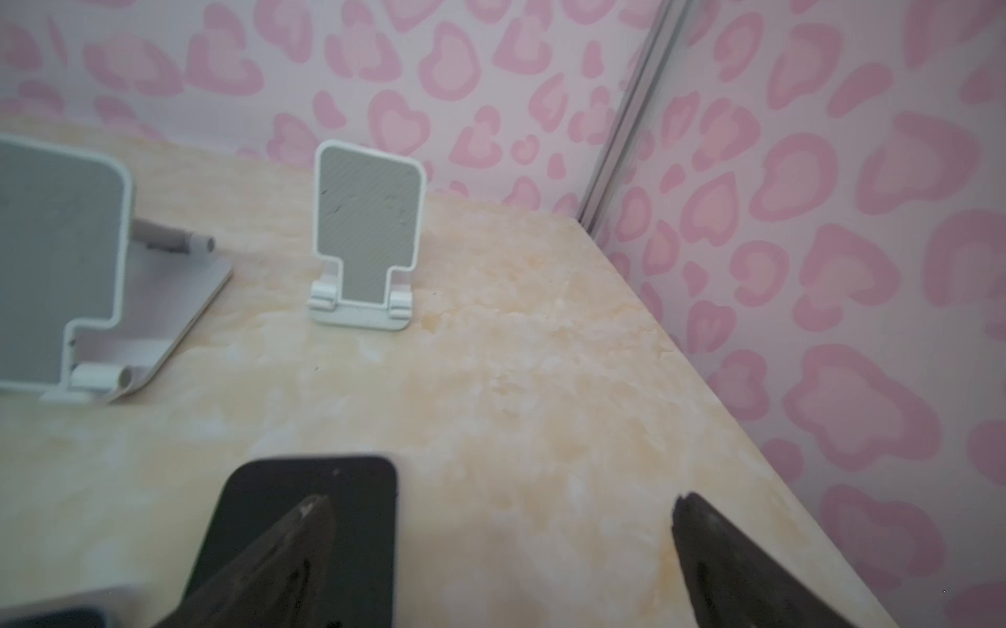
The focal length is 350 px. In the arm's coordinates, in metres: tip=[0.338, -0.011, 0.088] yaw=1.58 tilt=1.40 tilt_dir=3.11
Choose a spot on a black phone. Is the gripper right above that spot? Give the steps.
Black phone: pixel (367, 521)
Spot straight below the gripper: (445, 621)
Error right in the picture ≈ -0.039 m
Error up in the picture ≈ 0.027 m
Picture right, in the arm's axes = (cos(yaw), sin(yaw)) = (cos(1.58), sin(1.58)) = (-0.009, 1.000)
Picture up, in the arm's axes = (-sin(yaw), cos(yaw)) = (-1.000, -0.009)
Move = error right × picture right + error up × picture up = -0.039 × (-0.009, 1.000) + 0.027 × (-1.000, -0.009) = (-0.027, -0.039) m
New position = tip + move = (0.338, -0.011) + (-0.027, -0.039) = (0.311, -0.050) m
Length of the move = √((-0.027)² + (-0.039)²) = 0.047 m
Lined up (within 0.02 m)? 0.047 ≥ 0.02, so no
